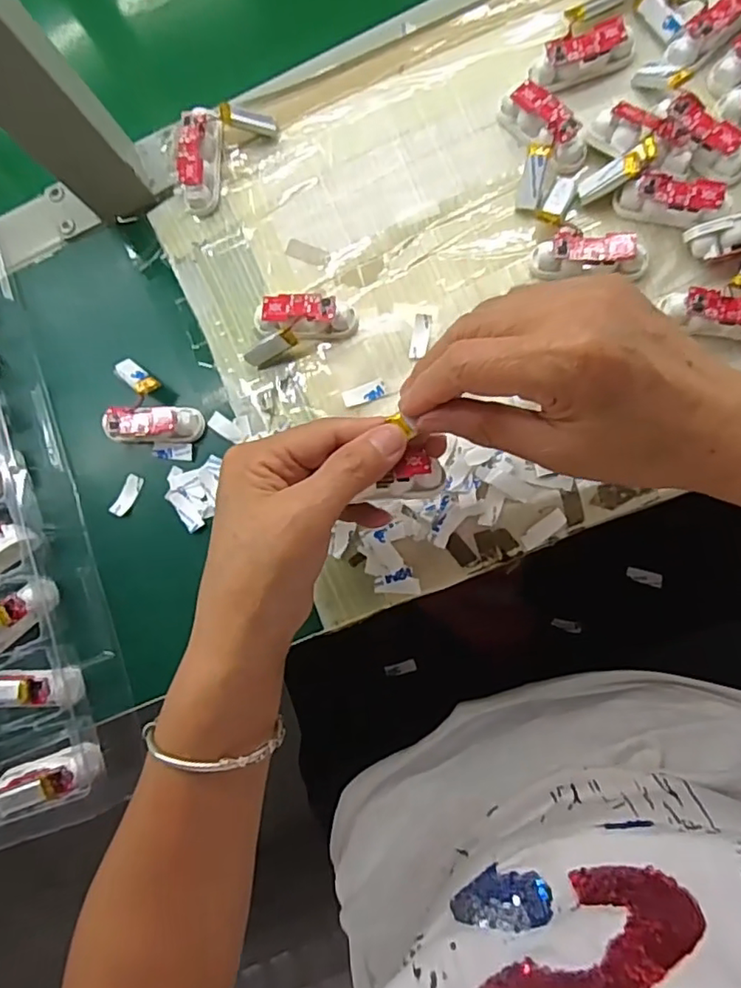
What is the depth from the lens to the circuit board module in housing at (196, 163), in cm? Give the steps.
Opposite edges: (202, 108), (195, 216)
True span across the line of sight ≈ 6.7 cm
Span in pixels = sqrt((202 - 195)^2 + (216 - 108)^2) = 108 px
Focal length ≈ 590 px
Distance from the camera = focal length * true span / span in pixels = 590 * 6.7 / 108 = 36.6 cm
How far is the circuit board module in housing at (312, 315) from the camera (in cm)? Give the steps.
Opposite edges: (256, 311), (358, 322)
True span across the line of sight ≈ 6.2 cm
Span in pixels = sqrt((358 - 256)^2 + (322 - 311)^2) = 103 px
Distance from the camera = focal length * true span / span in pixels = 590 * 6.2 / 103 = 35.5 cm
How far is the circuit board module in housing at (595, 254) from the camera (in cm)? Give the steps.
Opposite edges: (532, 255), (648, 255)
True span across the line of sight ≈ 6.5 cm
Span in pixels = 648 - 532 = 116 px
Distance from the camera = focal length * true span / span in pixels = 590 * 6.5 / 116 = 33.1 cm
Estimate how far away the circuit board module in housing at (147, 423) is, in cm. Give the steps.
Opposite edges: (101, 425), (205, 425)
True span across the line of sight ≈ 6.4 cm
Span in pixels = 205 - 101 = 104 px
Distance from the camera = focal length * true span / span in pixels = 590 * 6.4 / 104 = 36.3 cm
